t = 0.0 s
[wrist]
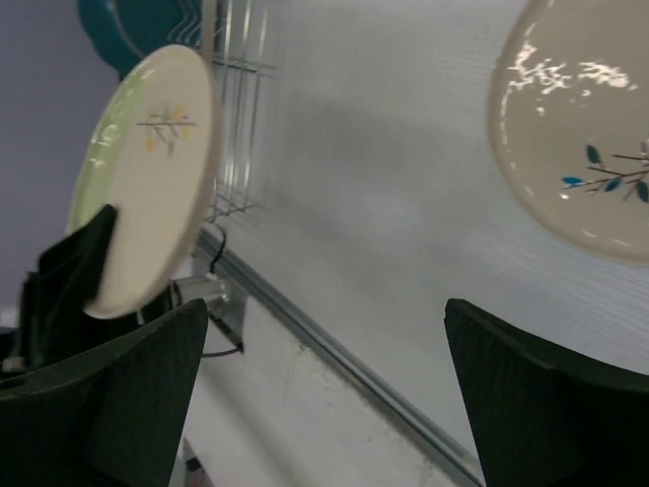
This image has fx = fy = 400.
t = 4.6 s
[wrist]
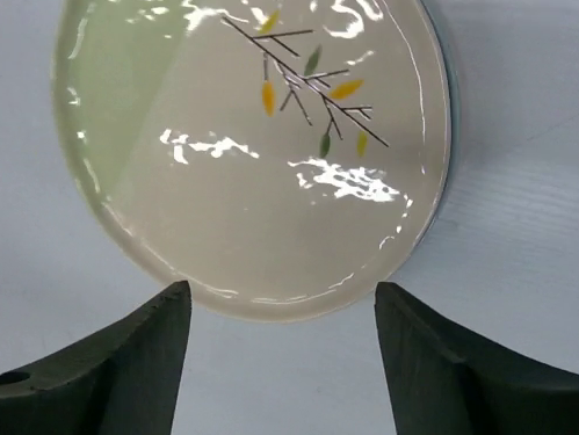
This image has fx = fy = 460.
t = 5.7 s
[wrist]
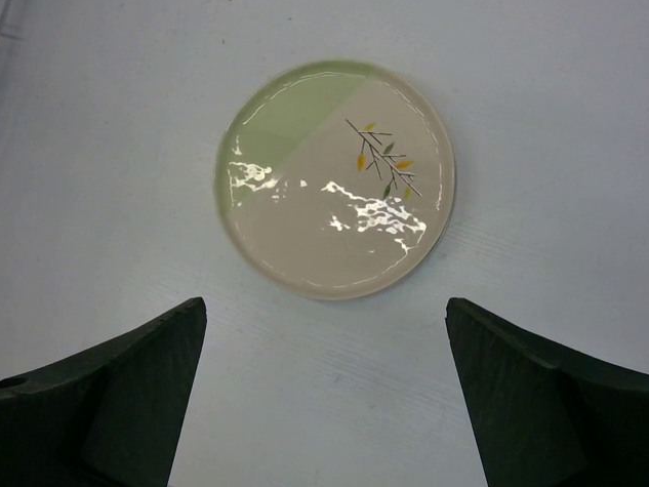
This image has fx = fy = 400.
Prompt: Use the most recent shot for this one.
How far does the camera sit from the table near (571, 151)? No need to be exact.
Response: about 0.34 meters

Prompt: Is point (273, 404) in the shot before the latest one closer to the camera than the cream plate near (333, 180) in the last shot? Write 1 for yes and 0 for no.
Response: 1

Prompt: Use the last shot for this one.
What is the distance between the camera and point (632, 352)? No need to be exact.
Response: about 0.32 meters

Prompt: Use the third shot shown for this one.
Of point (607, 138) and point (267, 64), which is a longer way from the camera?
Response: point (267, 64)

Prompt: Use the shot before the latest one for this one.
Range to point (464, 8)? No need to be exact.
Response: about 0.19 meters

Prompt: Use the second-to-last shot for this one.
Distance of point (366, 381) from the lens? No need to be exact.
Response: about 0.28 meters

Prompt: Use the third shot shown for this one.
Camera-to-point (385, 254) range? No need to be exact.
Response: about 0.36 meters

